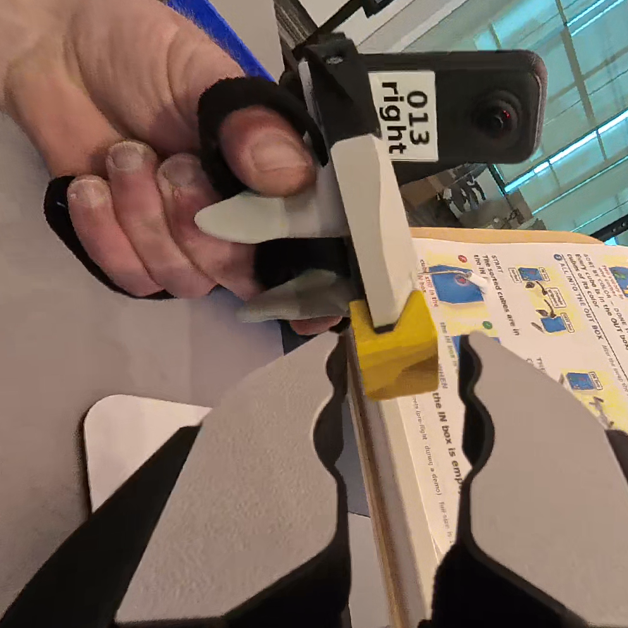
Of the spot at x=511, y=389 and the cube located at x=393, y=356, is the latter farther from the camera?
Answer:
Yes.
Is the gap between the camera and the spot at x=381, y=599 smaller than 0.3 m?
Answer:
No.
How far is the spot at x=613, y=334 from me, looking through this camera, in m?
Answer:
0.306 m.
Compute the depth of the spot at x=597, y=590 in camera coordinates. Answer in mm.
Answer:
57 mm.
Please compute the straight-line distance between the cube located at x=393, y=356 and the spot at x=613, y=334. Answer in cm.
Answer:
25.2 cm.
